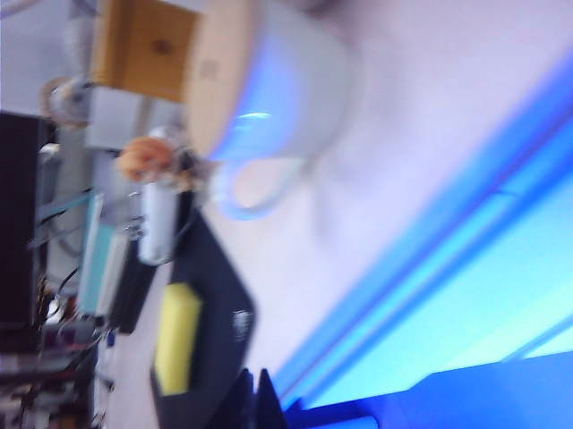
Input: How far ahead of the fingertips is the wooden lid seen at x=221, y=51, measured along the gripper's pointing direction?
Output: Along where the gripper points, the separation between its tips and the wooden lid seen at x=221, y=51 is 171 mm.
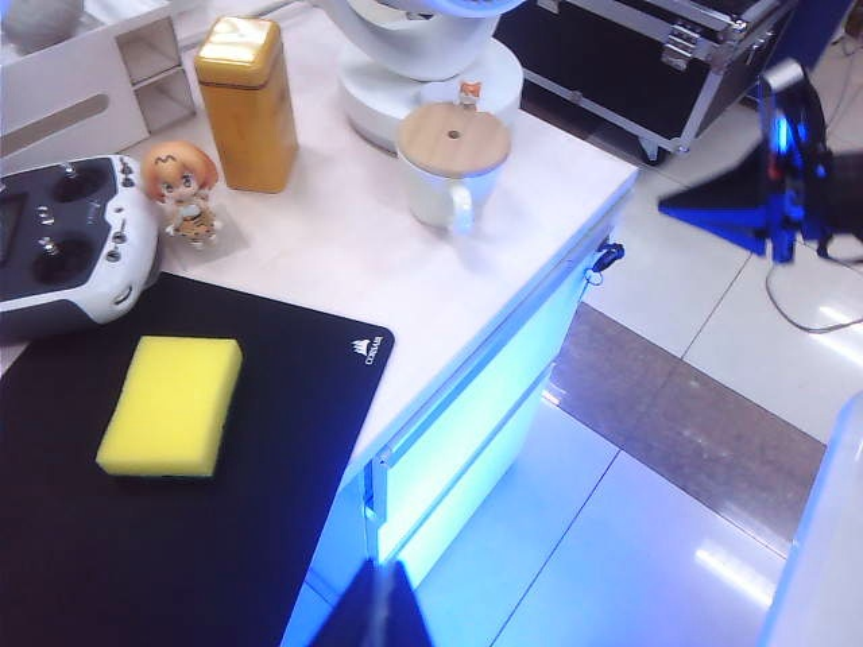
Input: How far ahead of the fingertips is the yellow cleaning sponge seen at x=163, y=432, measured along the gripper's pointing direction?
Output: Along where the gripper points, the separation between its tips and the yellow cleaning sponge seen at x=163, y=432 is 256 mm.
